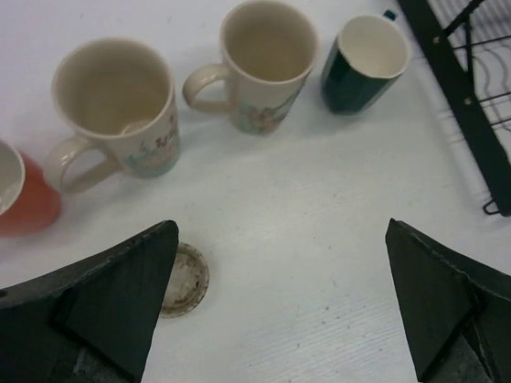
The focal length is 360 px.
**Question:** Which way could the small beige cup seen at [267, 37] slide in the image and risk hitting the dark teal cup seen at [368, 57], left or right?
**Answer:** right

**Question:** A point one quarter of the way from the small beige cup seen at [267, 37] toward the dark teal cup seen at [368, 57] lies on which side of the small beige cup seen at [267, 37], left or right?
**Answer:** right

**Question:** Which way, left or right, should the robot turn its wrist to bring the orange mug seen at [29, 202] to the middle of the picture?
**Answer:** left

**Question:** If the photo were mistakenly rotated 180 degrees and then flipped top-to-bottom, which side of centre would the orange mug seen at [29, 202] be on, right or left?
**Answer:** right

